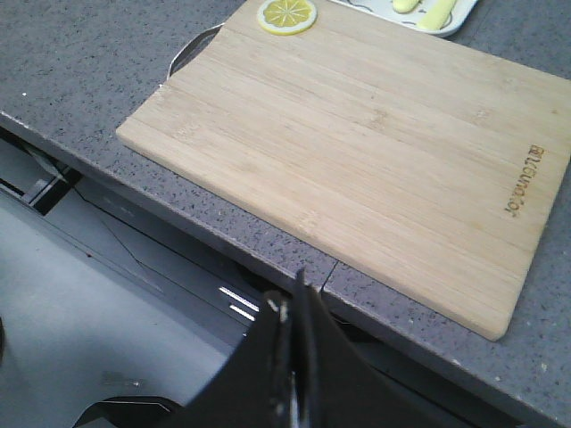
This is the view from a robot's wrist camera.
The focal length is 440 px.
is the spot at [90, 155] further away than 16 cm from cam yes
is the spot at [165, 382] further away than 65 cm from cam yes
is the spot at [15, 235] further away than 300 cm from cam no
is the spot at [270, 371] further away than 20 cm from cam no
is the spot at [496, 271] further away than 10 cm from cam yes
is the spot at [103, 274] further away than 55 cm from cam yes
